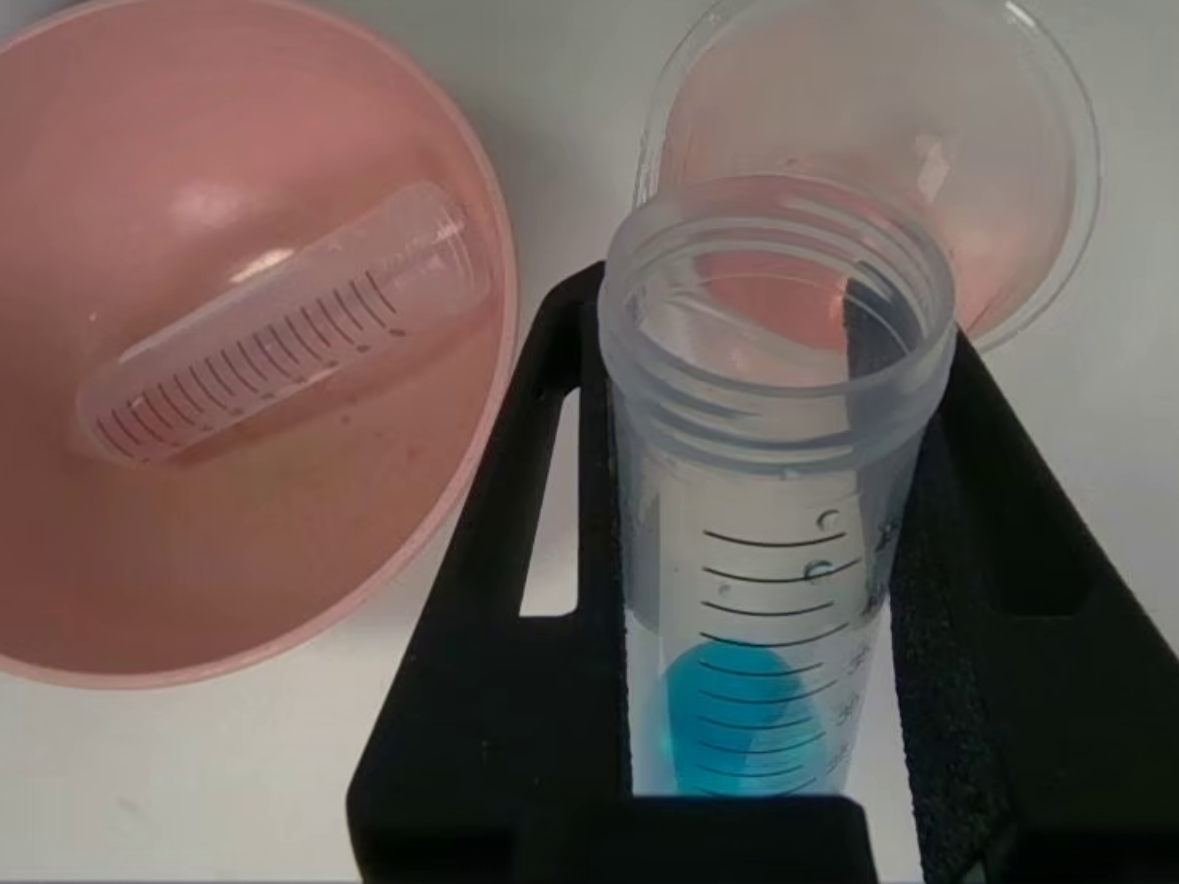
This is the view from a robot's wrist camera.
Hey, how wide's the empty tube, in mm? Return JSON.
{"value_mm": 29}
